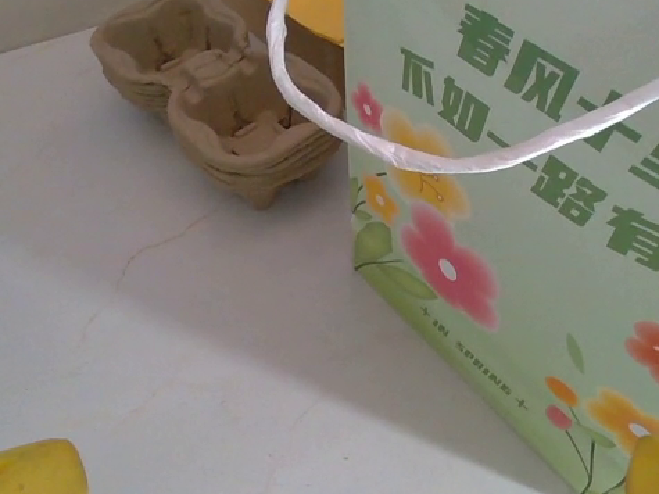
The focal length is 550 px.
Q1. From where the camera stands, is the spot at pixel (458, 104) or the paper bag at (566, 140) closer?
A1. the paper bag at (566, 140)

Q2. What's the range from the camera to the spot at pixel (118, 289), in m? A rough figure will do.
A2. 0.37 metres

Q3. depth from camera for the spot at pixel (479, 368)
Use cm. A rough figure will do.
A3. 29 centimetres

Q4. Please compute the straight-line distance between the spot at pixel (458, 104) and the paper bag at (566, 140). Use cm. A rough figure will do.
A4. 9 centimetres

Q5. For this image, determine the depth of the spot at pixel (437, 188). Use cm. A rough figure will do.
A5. 23 centimetres

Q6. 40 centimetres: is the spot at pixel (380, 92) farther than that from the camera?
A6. no

